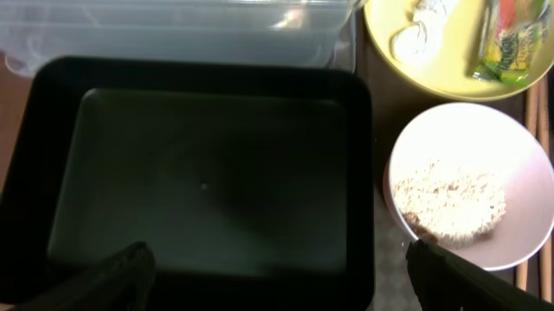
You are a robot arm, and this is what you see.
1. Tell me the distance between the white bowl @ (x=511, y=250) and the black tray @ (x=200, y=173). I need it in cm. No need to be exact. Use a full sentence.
A straight line from the white bowl @ (x=511, y=250) to the black tray @ (x=200, y=173) would be 25 centimeters long.
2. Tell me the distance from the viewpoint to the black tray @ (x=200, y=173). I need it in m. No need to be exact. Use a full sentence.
From the viewpoint of this photo, the black tray @ (x=200, y=173) is 0.24 meters away.
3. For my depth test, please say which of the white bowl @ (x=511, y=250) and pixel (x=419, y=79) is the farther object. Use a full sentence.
Between the white bowl @ (x=511, y=250) and pixel (x=419, y=79), the one lying at greater depth is pixel (x=419, y=79).
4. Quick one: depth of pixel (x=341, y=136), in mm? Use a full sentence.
The distance between the lens and pixel (x=341, y=136) is 253 millimeters.
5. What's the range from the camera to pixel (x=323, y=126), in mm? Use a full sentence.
Pixel (x=323, y=126) sits 255 millimeters from the camera.
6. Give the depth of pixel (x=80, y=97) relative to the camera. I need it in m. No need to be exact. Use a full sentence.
In camera coordinates, pixel (x=80, y=97) has a depth of 0.26 meters.
